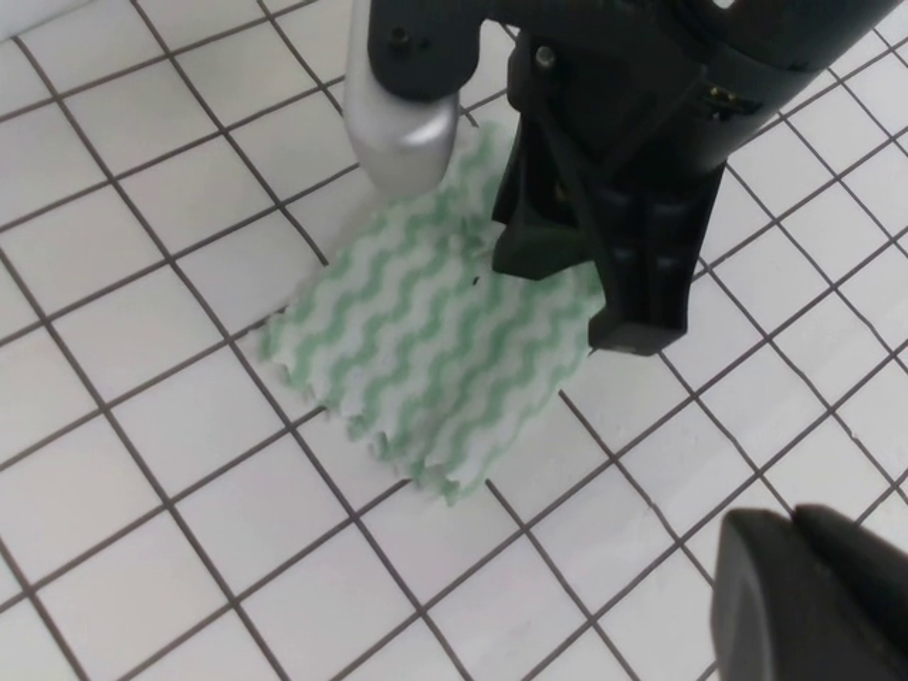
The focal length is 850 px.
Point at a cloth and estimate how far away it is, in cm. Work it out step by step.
Position in the image: (436, 353)
Opposite edges: (367, 226), (547, 403)
Apparent span = sqrt((547 - 367)^2 + (403 - 226)^2) = 252 px
True span ≈ 10.1 cm
Depth = focal length * true span / apparent span = 850 * 10.1 / 252 = 34.1 cm
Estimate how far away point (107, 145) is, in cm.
33.7
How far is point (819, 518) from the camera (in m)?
0.106
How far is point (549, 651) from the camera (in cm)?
29.8
